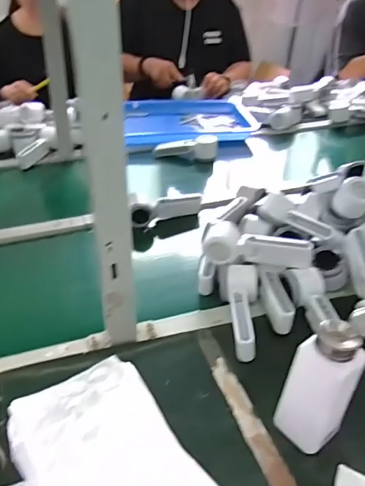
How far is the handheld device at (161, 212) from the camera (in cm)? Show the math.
Endpoints: (130, 216), (201, 203)
Physical size ≈ 14.9 cm
Apparent size = √((201 - 130)² + (216 - 203)²) = 72 px
Focal length ≈ 430 px
Distance = focal length · physical size / apparent size = 430 · 14.9 / 72 = 89.0 cm
